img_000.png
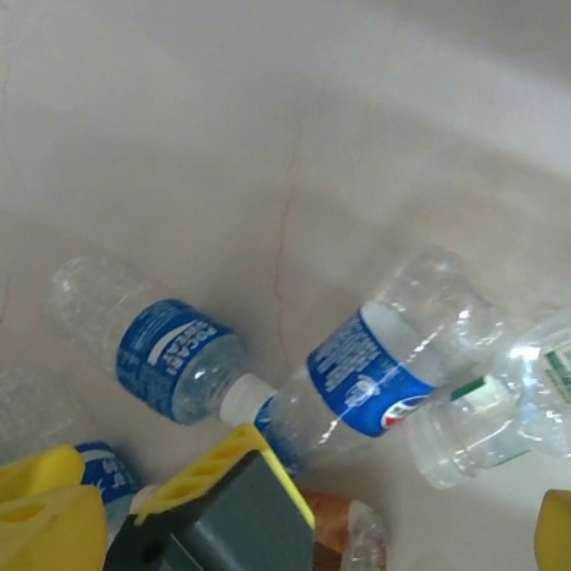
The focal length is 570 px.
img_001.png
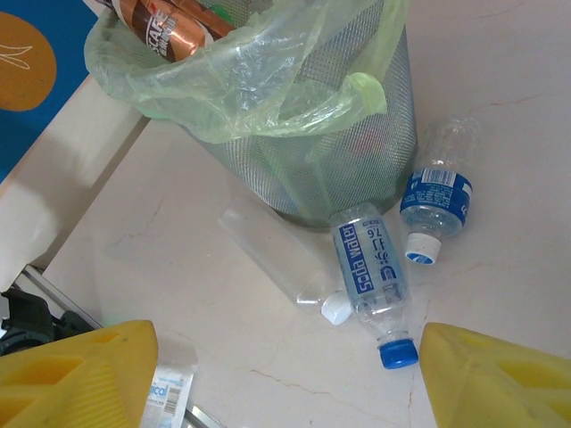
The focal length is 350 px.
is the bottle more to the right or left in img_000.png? left
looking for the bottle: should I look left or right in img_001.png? right
